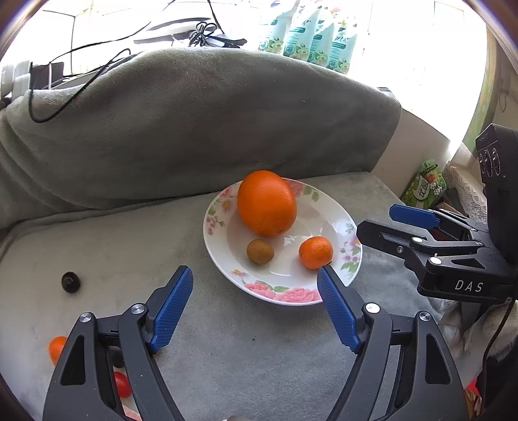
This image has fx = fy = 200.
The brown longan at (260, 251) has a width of 27 millimetres.
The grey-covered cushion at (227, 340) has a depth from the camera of 149 millimetres.
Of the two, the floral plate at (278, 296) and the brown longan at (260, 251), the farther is the brown longan.
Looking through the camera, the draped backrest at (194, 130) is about 199 millimetres away.
